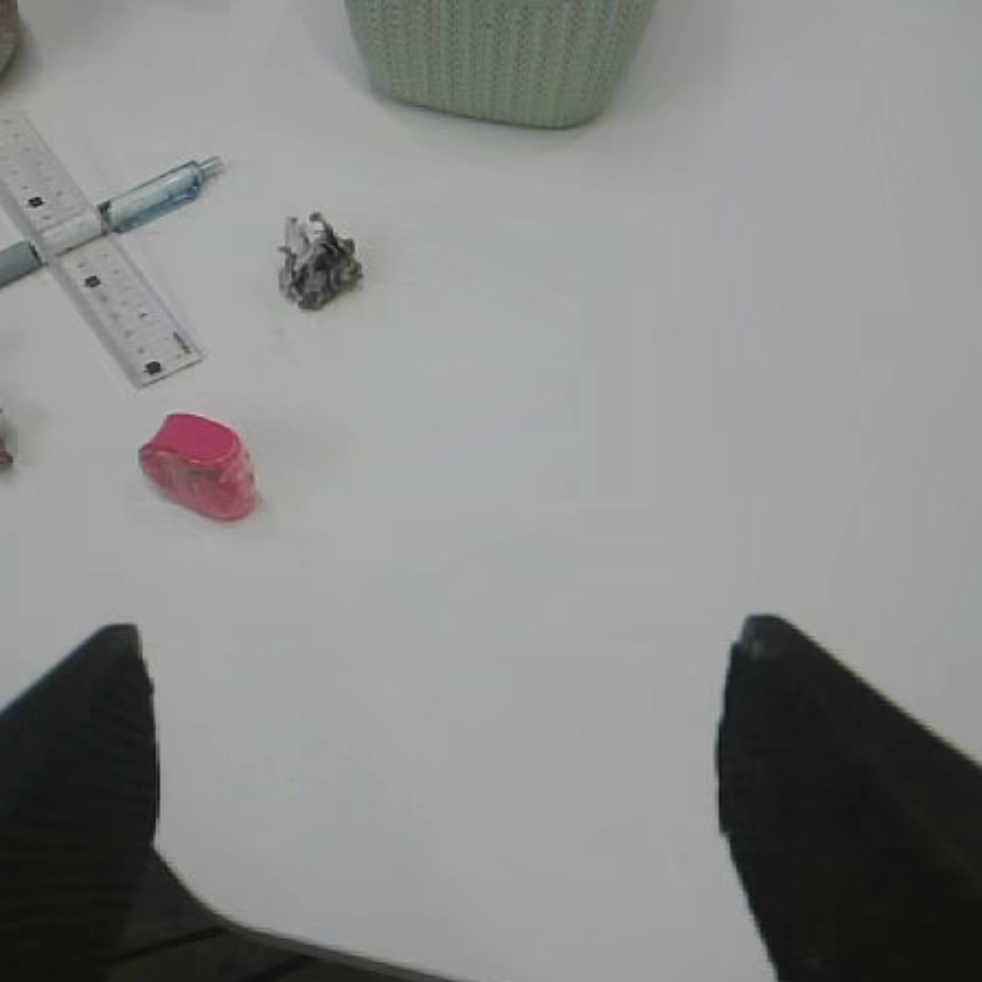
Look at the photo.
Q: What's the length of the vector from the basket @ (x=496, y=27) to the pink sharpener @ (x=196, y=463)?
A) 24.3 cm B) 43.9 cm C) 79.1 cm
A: A) 24.3 cm
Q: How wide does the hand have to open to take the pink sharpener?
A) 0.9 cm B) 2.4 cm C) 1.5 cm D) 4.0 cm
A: D) 4.0 cm
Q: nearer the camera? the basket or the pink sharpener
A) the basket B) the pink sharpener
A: B) the pink sharpener
